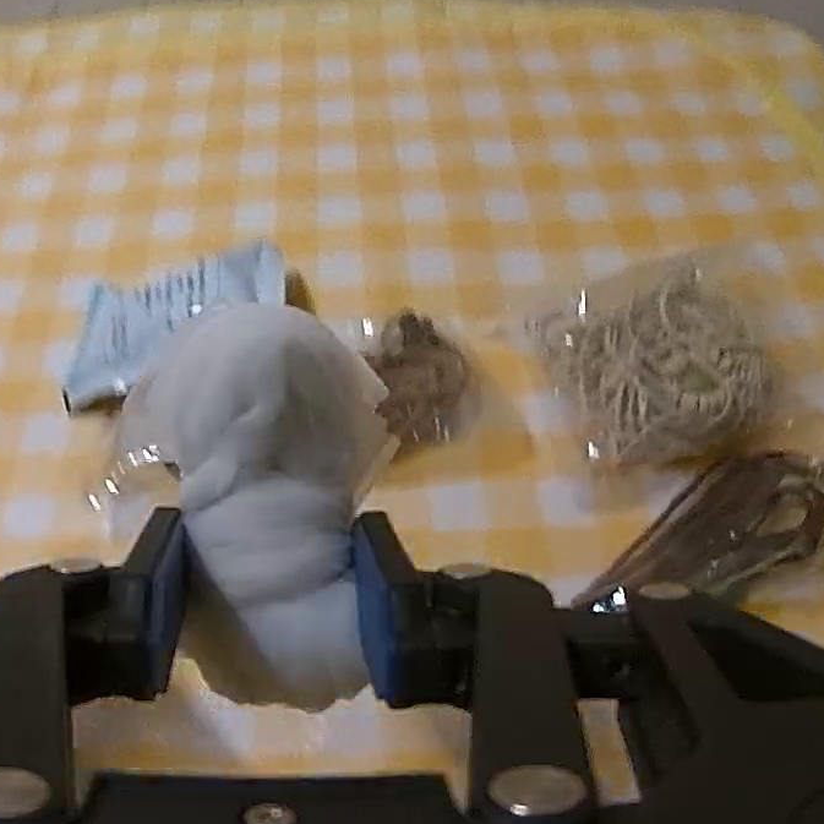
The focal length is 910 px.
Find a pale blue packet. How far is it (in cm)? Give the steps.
Location: (124, 331)
Edges: (67, 366), (274, 245)
Size in the image = √((274 - 67)² + (366 - 245)²) = 240 px
Actual size ≈ 9.9 cm
Depth = focal length × actual size / size in the image = 910 × 9.9 / 240 = 37.5 cm
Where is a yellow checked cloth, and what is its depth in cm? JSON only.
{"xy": [451, 159], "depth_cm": 43.5}
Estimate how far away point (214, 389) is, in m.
0.129
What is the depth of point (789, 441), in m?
0.307
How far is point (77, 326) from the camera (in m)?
0.388
